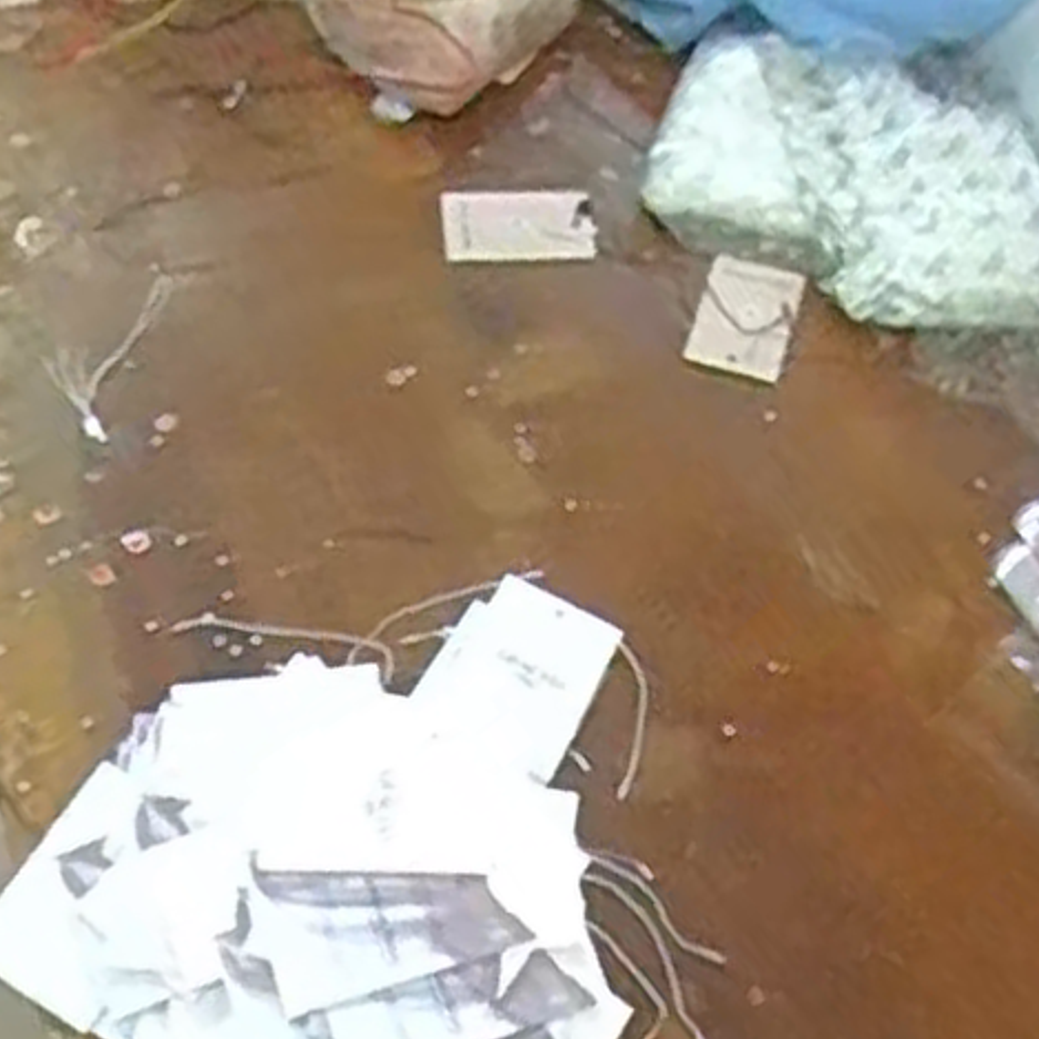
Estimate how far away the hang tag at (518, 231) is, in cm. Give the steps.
Edge pixels: (442, 227), (596, 227)
Real size: about 8.4 cm
Apparent size = 596 - 442 = 154 px
Focal length: about 1550 px
Depth = focal length * real size / apparent size = 1550 * 8.4 / 154 = 84.5 cm
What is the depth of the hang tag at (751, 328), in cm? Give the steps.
Edge pixels: (761, 263), (729, 376)
Real size: about 6.2 cm
Apparent size = sqrt((761 - 729)^2 + (376 - 263)^2) = 117 px
Depth = focal length * real size / apparent size = 1550 * 6.2 / 117 = 82.1 cm
